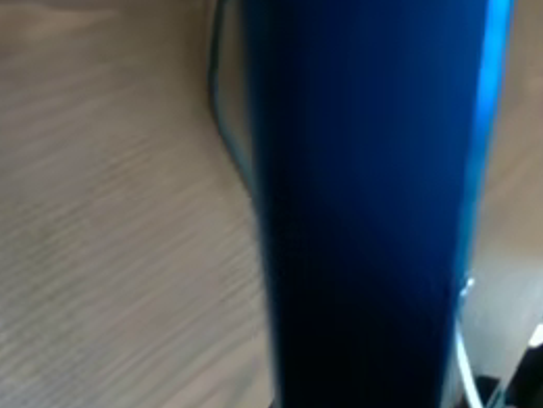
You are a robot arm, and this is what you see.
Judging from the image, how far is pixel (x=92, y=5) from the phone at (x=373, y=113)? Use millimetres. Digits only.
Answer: 235
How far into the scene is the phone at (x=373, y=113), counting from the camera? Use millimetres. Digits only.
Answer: 47
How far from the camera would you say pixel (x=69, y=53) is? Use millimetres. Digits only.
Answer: 254
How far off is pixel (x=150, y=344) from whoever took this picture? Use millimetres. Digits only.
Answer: 298
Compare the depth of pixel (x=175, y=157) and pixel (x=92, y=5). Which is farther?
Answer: pixel (x=175, y=157)
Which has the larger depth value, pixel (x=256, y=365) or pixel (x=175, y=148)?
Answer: pixel (x=256, y=365)
